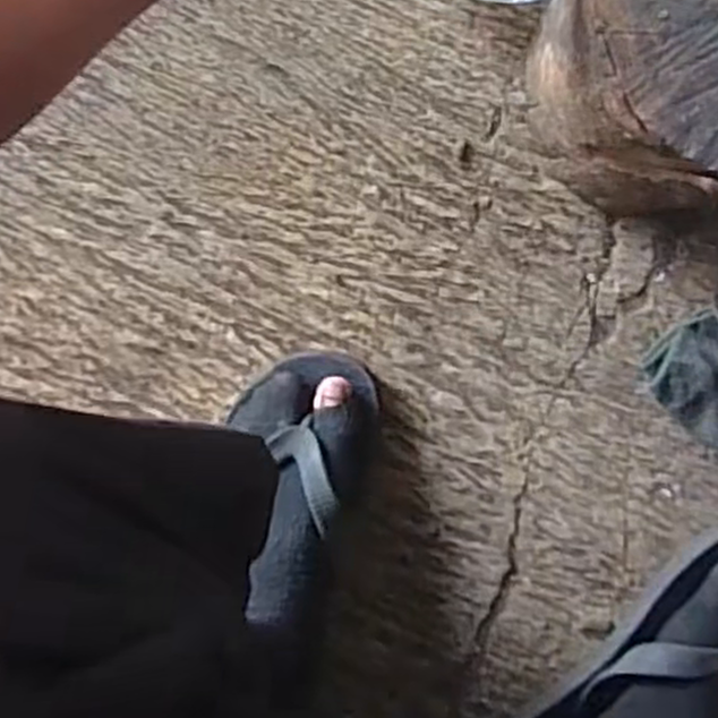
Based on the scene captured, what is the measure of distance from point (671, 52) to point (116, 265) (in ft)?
1.377

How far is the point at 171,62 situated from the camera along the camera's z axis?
1.946 feet

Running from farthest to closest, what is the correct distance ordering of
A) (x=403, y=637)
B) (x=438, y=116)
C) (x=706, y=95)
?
(x=403, y=637) → (x=438, y=116) → (x=706, y=95)

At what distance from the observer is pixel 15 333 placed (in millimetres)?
636

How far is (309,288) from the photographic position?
0.607 metres

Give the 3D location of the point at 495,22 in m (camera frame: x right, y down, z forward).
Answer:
(0.100, -0.248, 0.561)

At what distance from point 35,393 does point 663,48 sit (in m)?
0.498

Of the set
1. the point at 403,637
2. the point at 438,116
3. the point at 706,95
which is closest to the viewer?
the point at 706,95

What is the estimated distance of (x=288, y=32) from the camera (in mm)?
578

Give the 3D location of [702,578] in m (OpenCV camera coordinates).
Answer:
(0.239, 0.147, 0.577)

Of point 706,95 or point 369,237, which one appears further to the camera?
point 369,237

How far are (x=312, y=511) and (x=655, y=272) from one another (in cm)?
29.1

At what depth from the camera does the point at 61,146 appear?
60.8cm

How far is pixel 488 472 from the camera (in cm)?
61.2

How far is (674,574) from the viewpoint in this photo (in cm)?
58.9

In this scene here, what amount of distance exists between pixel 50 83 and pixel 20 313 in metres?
0.357

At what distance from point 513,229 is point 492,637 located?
292 millimetres

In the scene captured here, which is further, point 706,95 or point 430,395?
point 430,395

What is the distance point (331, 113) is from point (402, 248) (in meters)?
0.112

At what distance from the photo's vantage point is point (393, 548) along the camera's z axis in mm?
632

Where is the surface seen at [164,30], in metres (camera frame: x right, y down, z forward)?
(-0.143, -0.244, 0.591)

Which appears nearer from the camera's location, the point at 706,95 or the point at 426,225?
the point at 706,95

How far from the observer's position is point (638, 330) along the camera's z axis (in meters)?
0.584
